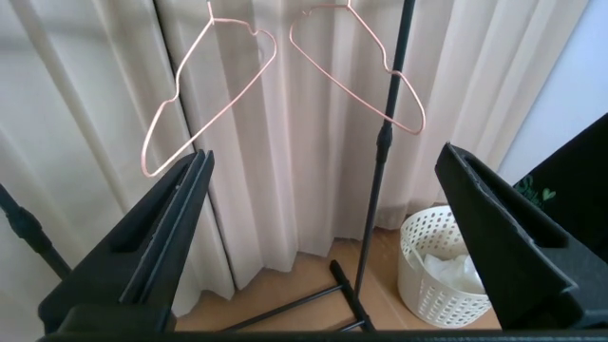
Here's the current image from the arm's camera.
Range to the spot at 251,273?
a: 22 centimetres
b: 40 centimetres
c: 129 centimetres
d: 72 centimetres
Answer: c
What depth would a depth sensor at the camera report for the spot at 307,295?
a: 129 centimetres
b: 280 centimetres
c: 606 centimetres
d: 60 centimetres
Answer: a
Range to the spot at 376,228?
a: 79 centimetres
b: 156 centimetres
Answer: b
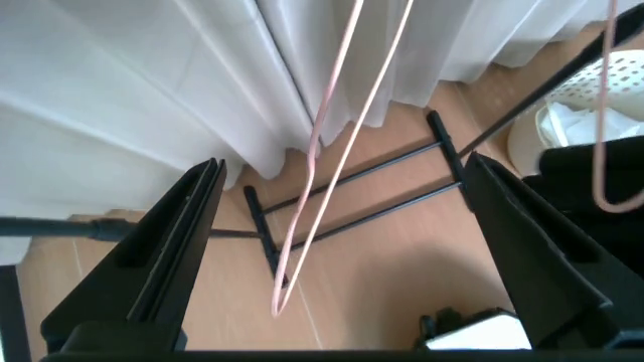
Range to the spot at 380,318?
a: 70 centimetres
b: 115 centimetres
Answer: b
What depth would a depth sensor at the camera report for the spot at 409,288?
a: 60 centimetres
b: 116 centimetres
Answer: b
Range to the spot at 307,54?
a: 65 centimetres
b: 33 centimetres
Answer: a
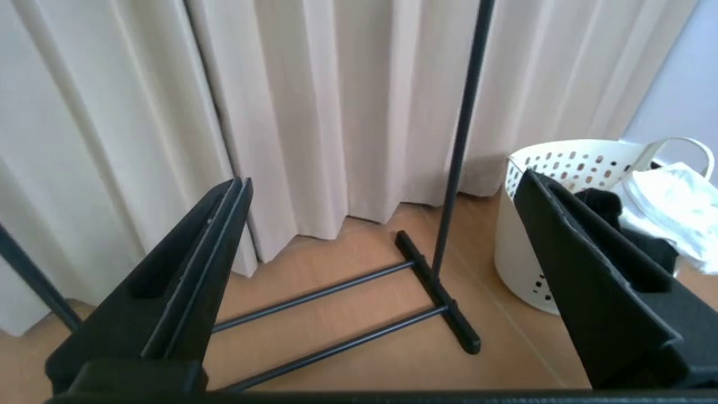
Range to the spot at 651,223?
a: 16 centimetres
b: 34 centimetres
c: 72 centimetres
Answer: c
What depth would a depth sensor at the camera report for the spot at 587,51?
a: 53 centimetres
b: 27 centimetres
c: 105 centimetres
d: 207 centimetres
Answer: c
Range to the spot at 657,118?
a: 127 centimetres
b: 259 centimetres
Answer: a
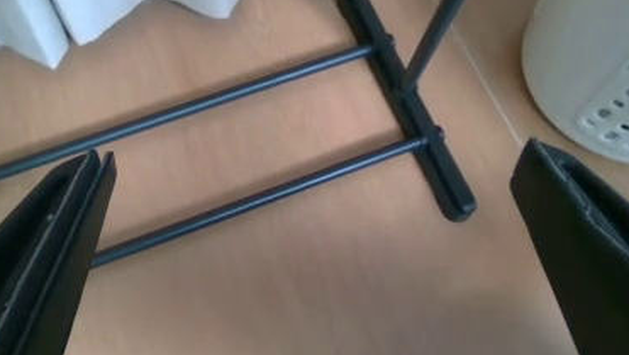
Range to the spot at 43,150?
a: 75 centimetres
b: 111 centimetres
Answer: a
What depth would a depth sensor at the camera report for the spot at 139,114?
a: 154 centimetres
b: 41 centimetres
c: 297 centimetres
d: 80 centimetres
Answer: d
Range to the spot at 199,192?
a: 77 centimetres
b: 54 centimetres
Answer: a
